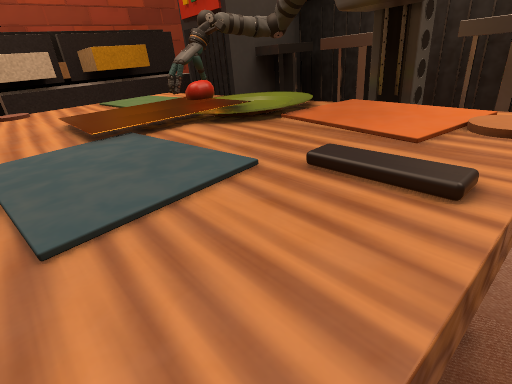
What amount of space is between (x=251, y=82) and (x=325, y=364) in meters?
2.201

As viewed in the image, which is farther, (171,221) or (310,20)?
(310,20)

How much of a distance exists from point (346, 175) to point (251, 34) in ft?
2.920

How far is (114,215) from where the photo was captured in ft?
0.878

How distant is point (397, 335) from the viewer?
0.142 metres

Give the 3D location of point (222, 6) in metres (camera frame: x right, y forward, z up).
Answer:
(-0.215, 1.882, 1.192)

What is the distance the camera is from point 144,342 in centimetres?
15.1

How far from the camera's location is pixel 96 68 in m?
2.451

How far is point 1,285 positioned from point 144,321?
12.1 centimetres

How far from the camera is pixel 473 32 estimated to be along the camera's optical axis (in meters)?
1.176

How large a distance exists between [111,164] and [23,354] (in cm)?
30.1

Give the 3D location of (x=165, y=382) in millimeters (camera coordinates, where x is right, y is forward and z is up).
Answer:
(-40, 131, -85)

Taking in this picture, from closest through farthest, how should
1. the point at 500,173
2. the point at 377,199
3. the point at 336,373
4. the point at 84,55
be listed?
1. the point at 336,373
2. the point at 377,199
3. the point at 500,173
4. the point at 84,55

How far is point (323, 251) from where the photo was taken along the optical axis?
207 millimetres

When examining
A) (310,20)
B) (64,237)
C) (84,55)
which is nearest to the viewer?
(64,237)

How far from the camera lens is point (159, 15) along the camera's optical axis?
3.651 m

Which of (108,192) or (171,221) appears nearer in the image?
(171,221)

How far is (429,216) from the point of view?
236 millimetres

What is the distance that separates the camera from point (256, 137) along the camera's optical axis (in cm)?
51.3

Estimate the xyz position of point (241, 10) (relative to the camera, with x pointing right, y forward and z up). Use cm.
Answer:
(-9.6, 193.9, 120.2)

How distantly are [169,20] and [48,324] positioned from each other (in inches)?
171.24

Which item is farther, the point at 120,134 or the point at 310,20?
the point at 310,20

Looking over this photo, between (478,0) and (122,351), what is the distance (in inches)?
81.92
